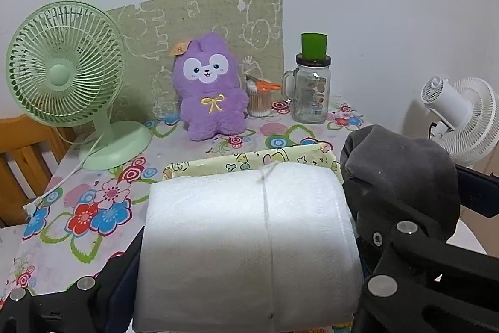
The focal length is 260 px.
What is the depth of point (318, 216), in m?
0.096
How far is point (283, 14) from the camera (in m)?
0.532
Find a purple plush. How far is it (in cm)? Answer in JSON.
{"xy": [205, 72], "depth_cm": 48.7}
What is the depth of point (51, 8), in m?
0.254
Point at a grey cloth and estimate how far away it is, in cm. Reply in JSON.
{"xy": [414, 170], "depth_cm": 10.0}
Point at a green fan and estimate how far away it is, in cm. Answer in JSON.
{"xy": [66, 58], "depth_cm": 29.8}
